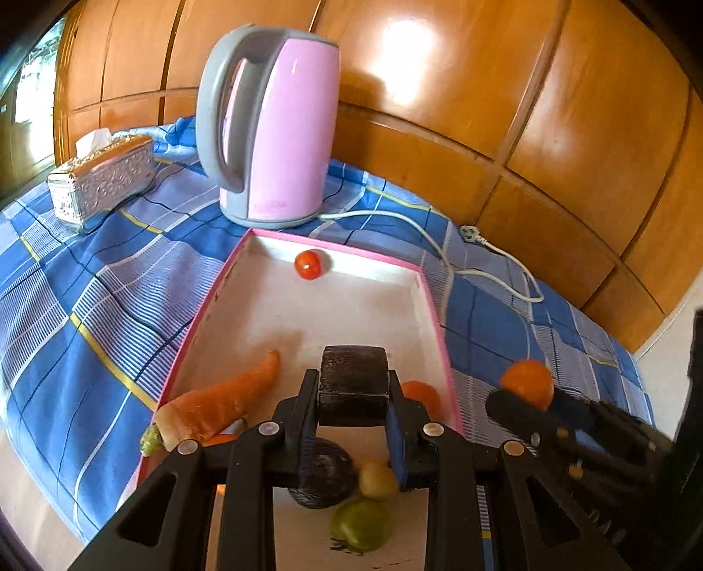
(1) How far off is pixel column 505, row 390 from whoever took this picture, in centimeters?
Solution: 12 cm
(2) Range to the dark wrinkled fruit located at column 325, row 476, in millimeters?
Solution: 125 mm
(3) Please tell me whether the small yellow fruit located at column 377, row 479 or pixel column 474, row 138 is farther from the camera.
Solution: pixel column 474, row 138
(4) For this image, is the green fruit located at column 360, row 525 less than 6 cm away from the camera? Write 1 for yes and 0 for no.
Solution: 0
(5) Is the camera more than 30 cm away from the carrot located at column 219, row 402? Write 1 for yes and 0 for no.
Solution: 0
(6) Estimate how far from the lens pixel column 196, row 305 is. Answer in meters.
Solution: 0.21 m
